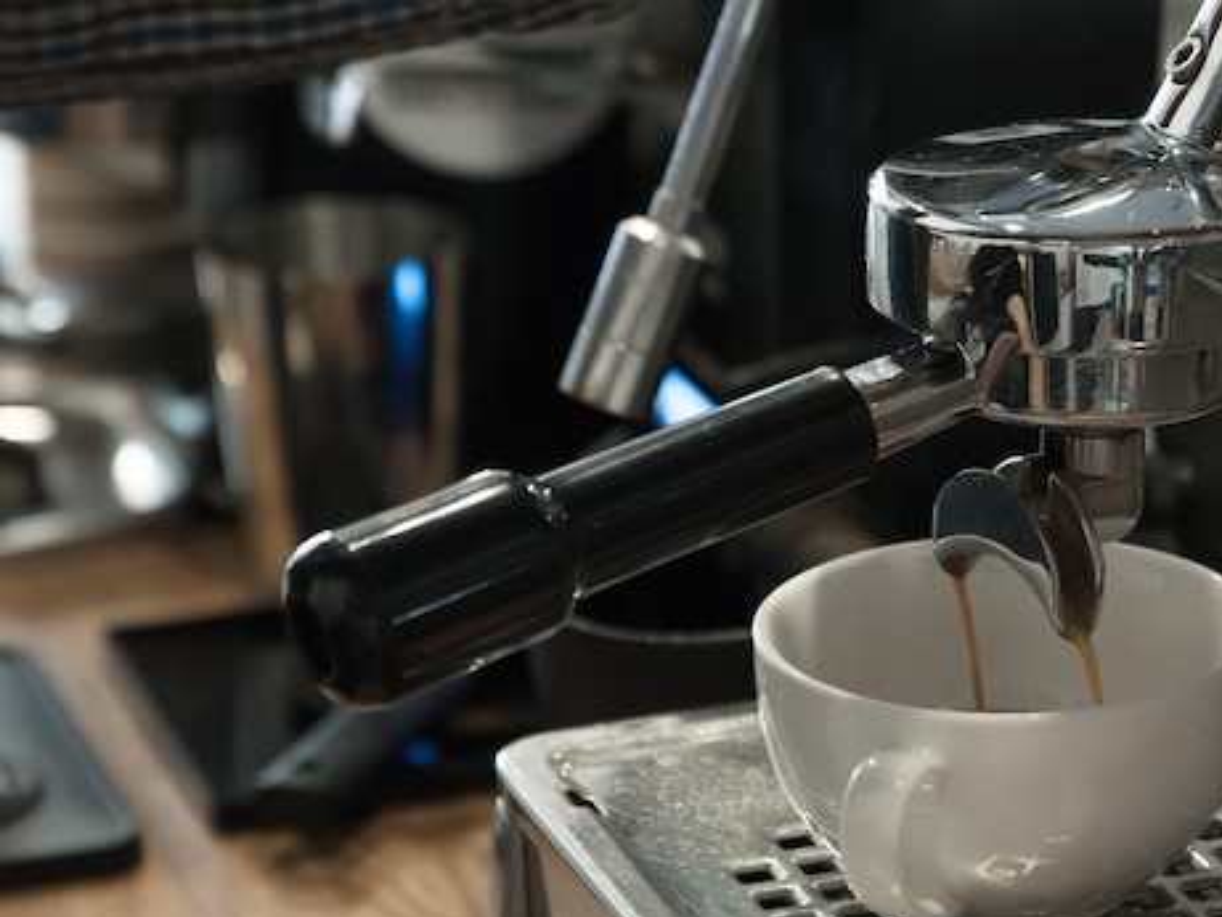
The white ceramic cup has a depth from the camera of 78.5 centimeters.
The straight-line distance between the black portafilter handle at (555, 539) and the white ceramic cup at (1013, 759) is 11.2 centimeters.
